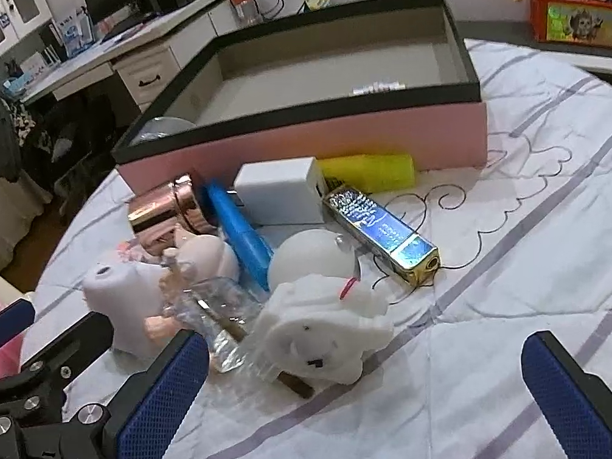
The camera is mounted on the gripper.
1. If I tell you to grab whichever is farther right in the image, which do you take, the white cube located at (278, 188) or the yellow tube? Format: JSON
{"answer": "the yellow tube"}
2. If the white cube located at (278, 188) were knocked directly away from the yellow tube, would it slide toward the left or right edge of the picture? Format: JSON
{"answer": "left"}
